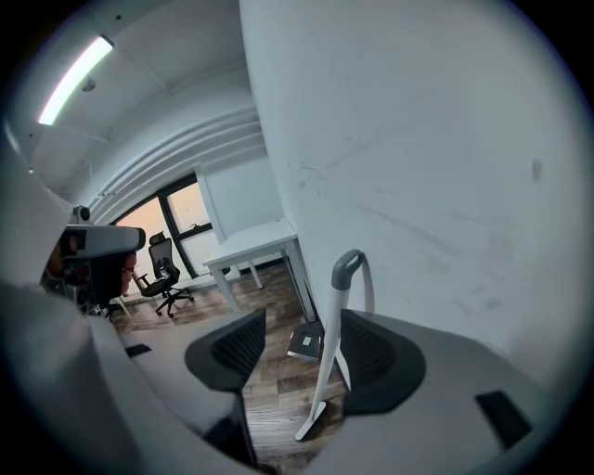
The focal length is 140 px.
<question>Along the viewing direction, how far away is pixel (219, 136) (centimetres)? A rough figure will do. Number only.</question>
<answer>150</answer>
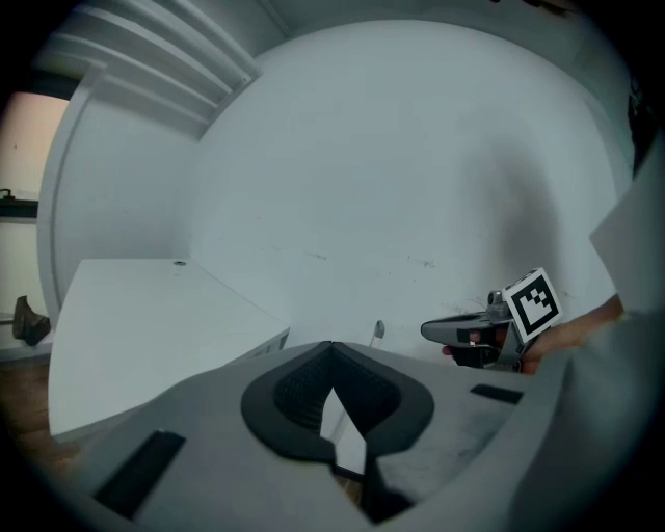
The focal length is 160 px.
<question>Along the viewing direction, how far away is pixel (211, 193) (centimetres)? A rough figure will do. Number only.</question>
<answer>68</answer>
